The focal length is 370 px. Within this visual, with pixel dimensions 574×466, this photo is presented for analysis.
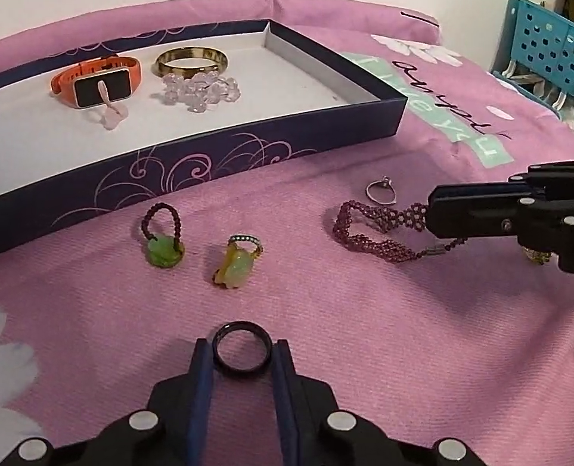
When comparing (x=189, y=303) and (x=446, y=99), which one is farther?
(x=446, y=99)

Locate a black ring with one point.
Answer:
(241, 357)

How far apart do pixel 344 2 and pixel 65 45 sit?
364 mm

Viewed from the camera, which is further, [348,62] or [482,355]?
[348,62]

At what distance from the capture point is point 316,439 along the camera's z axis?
0.07 metres

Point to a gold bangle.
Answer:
(192, 59)

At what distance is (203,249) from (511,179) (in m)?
0.15

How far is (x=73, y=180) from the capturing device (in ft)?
0.45

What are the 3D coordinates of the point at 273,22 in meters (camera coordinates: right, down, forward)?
(-0.008, -0.210, 0.324)

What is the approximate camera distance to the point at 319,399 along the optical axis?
88mm

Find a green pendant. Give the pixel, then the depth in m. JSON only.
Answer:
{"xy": [163, 249], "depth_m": 0.145}

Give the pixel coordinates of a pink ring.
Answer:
[111,114]

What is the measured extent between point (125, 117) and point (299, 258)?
15.3cm

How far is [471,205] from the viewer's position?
147 mm

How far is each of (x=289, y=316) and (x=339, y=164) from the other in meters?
0.11

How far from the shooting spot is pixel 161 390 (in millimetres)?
90

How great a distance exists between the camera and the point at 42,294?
0.415ft

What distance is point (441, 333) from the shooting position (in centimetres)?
14.5

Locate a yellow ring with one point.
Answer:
(236,266)

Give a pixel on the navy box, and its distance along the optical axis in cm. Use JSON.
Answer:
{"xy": [177, 174], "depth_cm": 17.1}

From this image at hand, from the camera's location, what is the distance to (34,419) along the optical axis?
0.09 metres

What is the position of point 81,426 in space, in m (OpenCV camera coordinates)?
(-0.067, 0.065, 0.096)

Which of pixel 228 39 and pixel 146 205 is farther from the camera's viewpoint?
pixel 228 39
